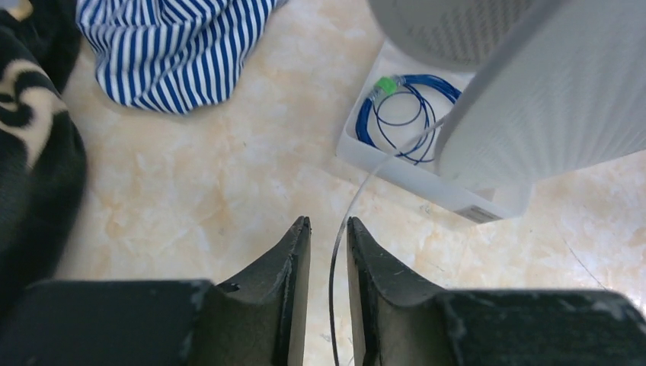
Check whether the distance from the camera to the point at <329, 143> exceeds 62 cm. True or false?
false

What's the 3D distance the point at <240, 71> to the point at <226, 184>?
Best guess: 11.7 cm.

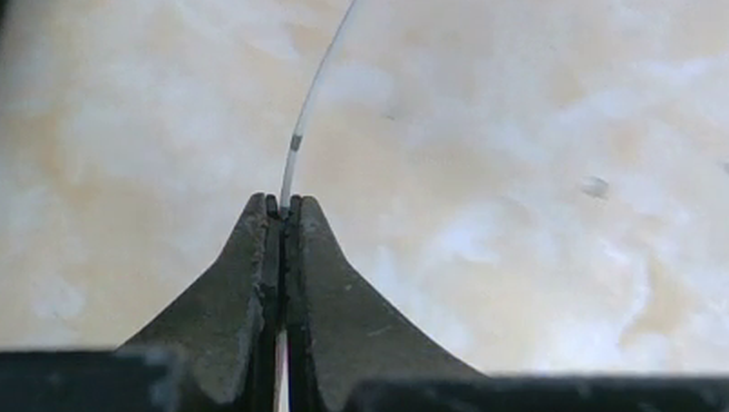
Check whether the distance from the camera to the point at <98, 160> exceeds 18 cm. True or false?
true

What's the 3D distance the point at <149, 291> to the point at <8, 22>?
Best guess: 11.1 cm.

